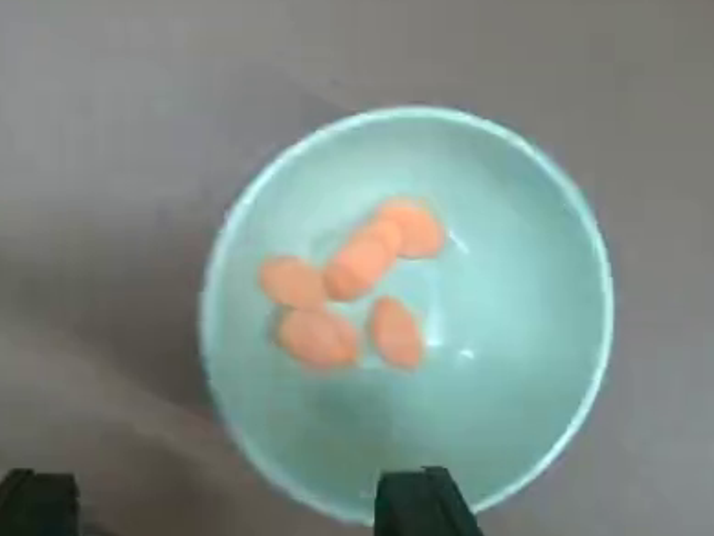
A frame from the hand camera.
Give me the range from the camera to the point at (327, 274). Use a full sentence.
From the lens, the point at (327, 274) is about 0.250 metres away.
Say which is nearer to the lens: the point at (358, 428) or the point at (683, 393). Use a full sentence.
Of the two, the point at (358, 428) and the point at (683, 393), the one nearest the camera is the point at (358, 428).
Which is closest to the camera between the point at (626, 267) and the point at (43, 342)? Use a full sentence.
Of the point at (626, 267) and the point at (43, 342), the shallower in depth is the point at (43, 342).
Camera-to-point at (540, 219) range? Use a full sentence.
The camera sees the point at (540, 219) at a depth of 0.233 metres.
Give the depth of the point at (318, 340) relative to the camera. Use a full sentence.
The camera sees the point at (318, 340) at a depth of 0.249 metres.
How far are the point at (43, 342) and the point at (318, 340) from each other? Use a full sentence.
A straight line from the point at (43, 342) to the point at (318, 340) would be 0.096 metres long.
